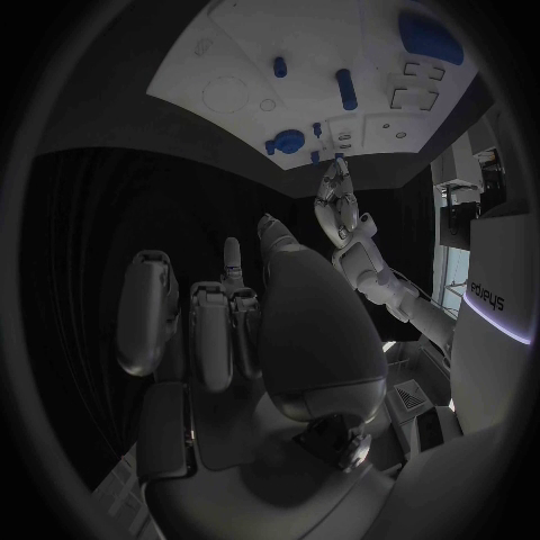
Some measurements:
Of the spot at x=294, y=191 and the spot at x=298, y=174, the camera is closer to the spot at x=298, y=174.
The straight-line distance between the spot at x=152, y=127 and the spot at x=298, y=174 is 447 mm.
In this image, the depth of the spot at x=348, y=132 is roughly 215 mm.
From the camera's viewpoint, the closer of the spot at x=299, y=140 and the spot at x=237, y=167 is the spot at x=299, y=140.
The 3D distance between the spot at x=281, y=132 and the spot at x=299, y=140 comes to 37 mm.
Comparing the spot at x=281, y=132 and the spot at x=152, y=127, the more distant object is the spot at x=281, y=132.
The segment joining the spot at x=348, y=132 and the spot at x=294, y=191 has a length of 488 mm.
